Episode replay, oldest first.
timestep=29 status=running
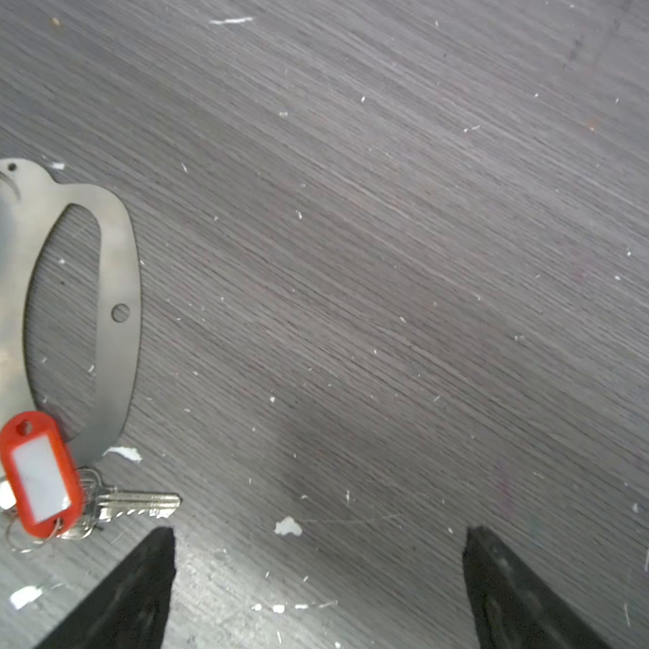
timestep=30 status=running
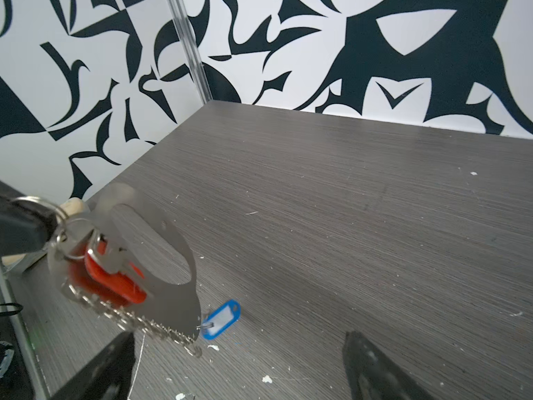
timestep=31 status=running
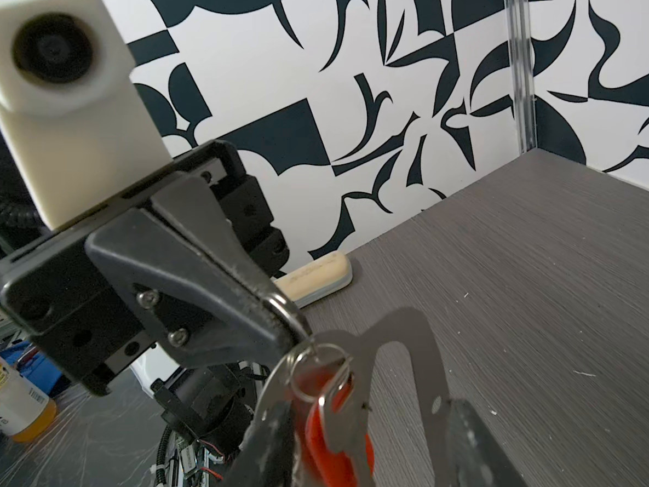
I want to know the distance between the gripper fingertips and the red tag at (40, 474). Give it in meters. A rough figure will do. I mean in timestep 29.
0.13
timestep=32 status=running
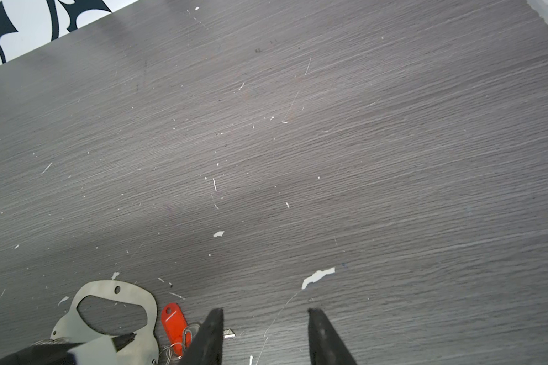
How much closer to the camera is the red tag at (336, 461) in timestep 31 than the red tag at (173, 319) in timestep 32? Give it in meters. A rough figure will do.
0.14
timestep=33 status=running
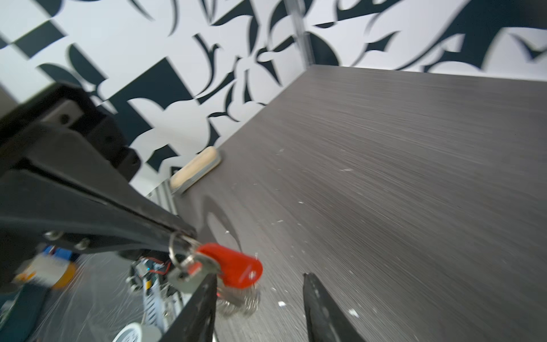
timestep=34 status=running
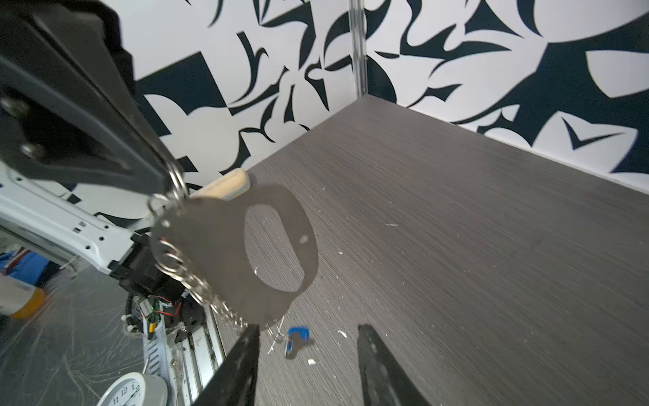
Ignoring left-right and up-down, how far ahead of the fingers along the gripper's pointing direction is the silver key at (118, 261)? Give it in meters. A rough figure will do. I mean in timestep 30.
0.04
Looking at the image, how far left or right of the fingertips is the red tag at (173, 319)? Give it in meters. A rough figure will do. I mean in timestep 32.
0.09 to the left
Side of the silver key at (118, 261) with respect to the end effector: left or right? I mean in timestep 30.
left
